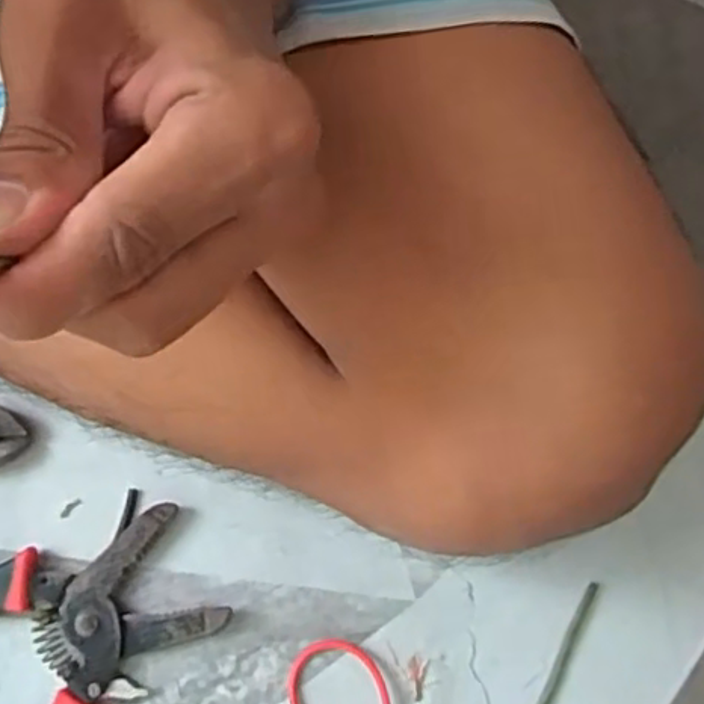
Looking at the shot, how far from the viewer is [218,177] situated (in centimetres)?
17.2

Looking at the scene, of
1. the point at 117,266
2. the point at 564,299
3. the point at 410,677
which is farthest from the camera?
the point at 410,677

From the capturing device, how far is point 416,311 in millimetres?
247

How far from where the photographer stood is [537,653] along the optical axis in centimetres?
33.9

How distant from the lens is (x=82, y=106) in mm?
176

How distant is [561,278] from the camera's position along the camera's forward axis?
23.7 cm

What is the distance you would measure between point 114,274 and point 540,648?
24.5 centimetres

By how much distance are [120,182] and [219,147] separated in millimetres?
21

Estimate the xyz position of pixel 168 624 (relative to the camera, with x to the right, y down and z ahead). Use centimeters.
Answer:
(-7.0, 10.3, 33.3)

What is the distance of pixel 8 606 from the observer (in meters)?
0.329

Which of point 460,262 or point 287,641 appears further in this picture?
point 287,641

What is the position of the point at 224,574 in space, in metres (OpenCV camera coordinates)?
(-0.051, 0.088, 0.346)

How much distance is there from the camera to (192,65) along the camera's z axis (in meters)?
0.177

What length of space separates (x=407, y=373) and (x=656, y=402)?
6.9 centimetres

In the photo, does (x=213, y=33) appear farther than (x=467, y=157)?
No

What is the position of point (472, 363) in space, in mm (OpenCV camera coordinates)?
(33, 3, 245)

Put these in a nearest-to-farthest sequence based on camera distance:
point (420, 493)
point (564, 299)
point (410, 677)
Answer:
point (564, 299)
point (420, 493)
point (410, 677)

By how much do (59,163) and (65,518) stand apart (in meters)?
0.217

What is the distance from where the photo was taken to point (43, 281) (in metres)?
0.160

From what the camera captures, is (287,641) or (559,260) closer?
(559,260)

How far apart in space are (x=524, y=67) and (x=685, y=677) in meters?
0.231

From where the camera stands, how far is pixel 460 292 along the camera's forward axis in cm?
24.2

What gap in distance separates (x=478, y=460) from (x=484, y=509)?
1.8 centimetres
